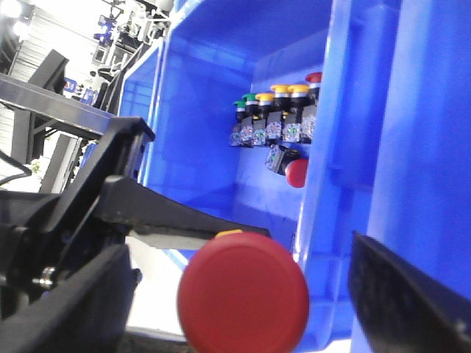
Please estimate the fingertips' distance from the red button at <244, 297>. In cm, please.
Answer: Distance is 1.5 cm.
